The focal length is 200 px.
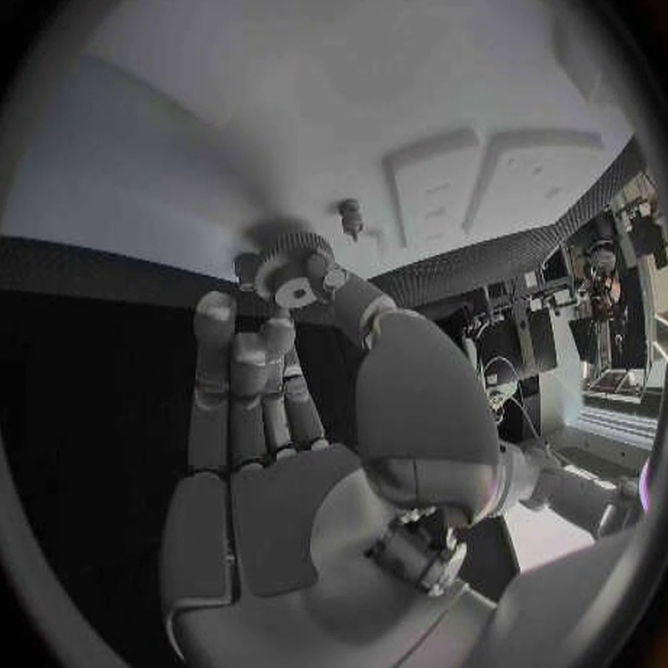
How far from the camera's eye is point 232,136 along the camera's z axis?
0.057 metres

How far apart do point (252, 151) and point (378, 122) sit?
5.7 centimetres

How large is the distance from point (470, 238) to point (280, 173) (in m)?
0.214

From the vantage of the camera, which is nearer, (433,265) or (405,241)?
(405,241)

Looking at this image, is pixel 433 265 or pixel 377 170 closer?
pixel 377 170

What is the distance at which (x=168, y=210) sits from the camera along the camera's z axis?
7.5cm

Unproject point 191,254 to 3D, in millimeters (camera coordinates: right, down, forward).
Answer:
(-106, -48, 118)

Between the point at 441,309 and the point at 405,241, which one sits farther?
the point at 441,309

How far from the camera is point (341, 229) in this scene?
0.146 m

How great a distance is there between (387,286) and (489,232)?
188mm

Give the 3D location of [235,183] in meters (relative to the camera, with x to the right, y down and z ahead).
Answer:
(-0.050, -0.062, 0.080)

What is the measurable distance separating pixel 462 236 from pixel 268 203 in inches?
7.88

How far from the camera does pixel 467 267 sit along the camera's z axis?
309 millimetres

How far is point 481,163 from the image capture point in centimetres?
8.3

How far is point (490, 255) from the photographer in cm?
26.2

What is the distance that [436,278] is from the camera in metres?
0.351

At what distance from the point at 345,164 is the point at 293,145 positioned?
0.030 metres

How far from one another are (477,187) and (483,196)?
0.010 metres

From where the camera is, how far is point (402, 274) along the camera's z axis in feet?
0.967

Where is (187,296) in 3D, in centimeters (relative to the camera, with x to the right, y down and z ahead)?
(-16.5, -3.4, 18.1)

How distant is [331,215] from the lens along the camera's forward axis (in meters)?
0.126

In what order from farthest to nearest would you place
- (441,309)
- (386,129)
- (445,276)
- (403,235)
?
(441,309)
(445,276)
(403,235)
(386,129)

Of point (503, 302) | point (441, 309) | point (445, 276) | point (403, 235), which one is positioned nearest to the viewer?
point (403, 235)
